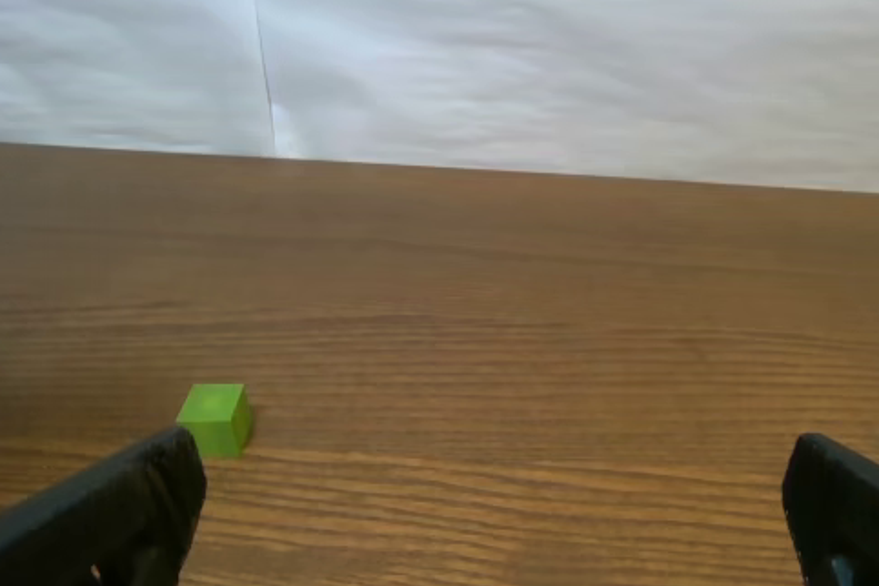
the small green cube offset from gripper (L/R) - 13.9 centimetres left.
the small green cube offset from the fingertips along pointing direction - 15.3 centimetres.
